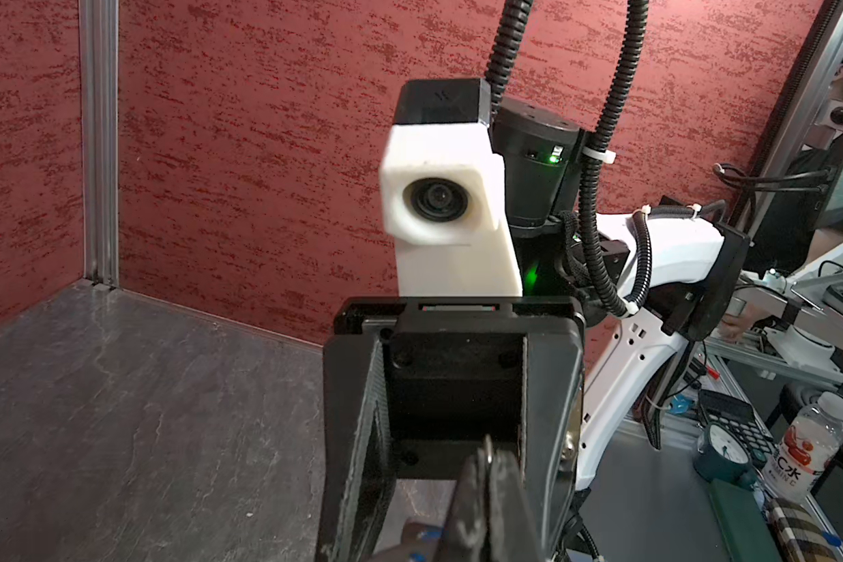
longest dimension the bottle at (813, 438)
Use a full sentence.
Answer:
The physical length of the bottle at (813, 438) comes to roughly 18.2 cm.
